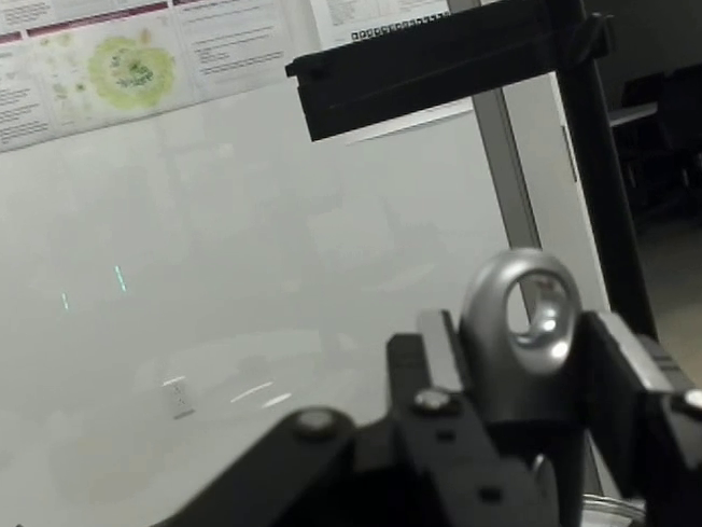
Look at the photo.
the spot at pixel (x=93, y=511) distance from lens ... 2.57 metres
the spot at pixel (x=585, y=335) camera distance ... 0.16 metres
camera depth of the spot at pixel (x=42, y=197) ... 2.43 metres
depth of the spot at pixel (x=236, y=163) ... 2.65 metres
